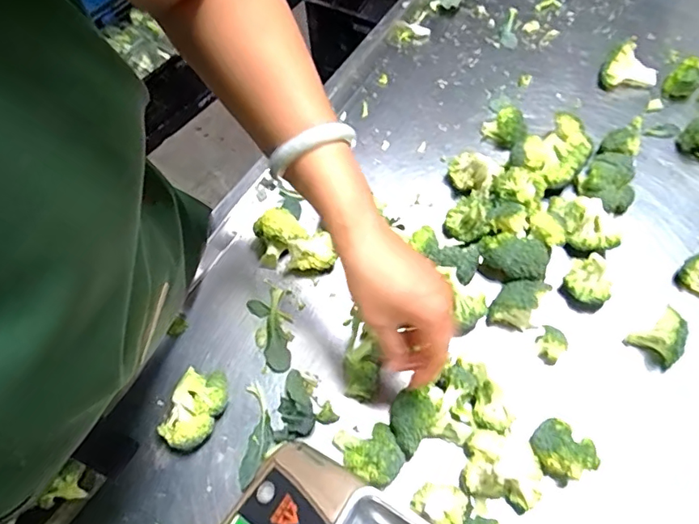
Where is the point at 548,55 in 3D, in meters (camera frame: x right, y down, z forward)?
(0.281, -0.292, 0.713)

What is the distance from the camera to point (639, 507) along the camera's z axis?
1.479ft

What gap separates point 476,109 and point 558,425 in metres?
0.414

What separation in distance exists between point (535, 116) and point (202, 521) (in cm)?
60.4

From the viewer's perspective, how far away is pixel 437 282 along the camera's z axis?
383 millimetres

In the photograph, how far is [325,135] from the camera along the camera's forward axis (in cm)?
36.3

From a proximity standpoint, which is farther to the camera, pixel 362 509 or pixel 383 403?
pixel 383 403

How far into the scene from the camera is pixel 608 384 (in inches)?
20.22

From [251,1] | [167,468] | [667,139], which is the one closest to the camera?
[251,1]

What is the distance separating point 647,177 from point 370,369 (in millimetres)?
416

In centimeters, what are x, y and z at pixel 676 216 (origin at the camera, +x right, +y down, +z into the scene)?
(38.3, -5.3, 58.6)

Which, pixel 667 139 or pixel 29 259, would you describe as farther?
pixel 667 139

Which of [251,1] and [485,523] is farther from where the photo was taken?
[485,523]

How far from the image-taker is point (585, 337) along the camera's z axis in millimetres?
537

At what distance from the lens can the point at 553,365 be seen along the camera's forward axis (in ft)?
1.688

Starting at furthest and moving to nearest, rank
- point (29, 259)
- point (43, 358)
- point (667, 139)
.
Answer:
point (667, 139) → point (43, 358) → point (29, 259)

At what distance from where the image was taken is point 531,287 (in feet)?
1.691

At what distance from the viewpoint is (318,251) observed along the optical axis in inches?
21.92

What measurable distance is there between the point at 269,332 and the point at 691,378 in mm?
433

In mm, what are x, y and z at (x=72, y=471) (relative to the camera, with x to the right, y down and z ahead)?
(-249, 189, 466)

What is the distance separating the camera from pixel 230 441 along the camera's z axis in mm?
502

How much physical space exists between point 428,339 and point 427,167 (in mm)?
310

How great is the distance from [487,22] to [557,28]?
10.1 cm
